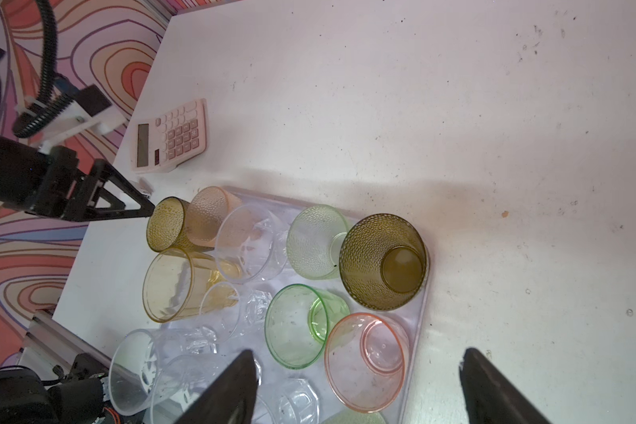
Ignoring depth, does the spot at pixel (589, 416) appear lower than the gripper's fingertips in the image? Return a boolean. True.
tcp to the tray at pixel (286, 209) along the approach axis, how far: 28.9 cm along the approach axis.
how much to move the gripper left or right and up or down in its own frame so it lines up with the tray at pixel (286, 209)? It's 9.5 cm to the left and 8.6 cm down.
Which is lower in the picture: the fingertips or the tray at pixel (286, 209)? In the picture, the fingertips appear lower than the tray at pixel (286, 209).
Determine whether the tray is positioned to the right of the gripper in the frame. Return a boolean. False
